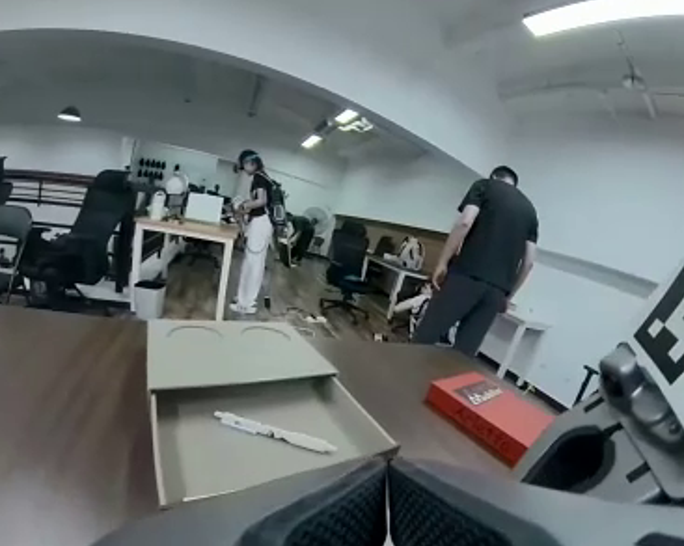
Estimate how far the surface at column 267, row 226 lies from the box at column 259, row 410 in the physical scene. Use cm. 239 cm
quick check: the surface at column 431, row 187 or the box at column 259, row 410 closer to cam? the box at column 259, row 410
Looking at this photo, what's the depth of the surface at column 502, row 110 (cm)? 286 cm
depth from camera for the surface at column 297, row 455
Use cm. 25 cm
